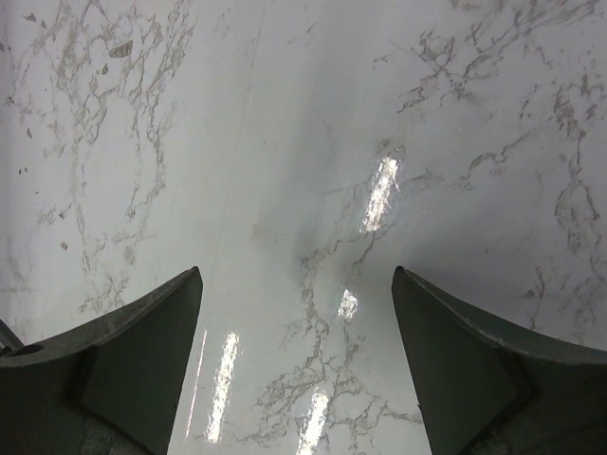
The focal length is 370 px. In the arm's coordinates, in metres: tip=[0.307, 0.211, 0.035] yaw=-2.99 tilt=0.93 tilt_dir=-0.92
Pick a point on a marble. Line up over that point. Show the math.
Marble: at (296, 149)
Where the gripper would land: (327, 269)
Gap right in the picture ≈ -0.016 m
Gap up in the picture ≈ 0.055 m
Picture right, in the arm's axes = (cos(yaw), sin(yaw)) = (cos(-2.99), sin(-2.99)) = (-0.989, -0.151)
Picture up, in the arm's axes = (-sin(yaw), cos(yaw)) = (0.151, -0.989)
Move = gap right × picture right + gap up × picture up = -0.016 × (-0.989, -0.151) + 0.055 × (0.151, -0.989) = (0.024, -0.052) m
Target = tip + move = (0.307, 0.211) + (0.024, -0.052) = (0.331, 0.159) m
Length of the move = √(0.024² + (-0.052)²) = 0.057 m
Already lined up (within 0.02 m)? 0.057 ≥ 0.02, so no
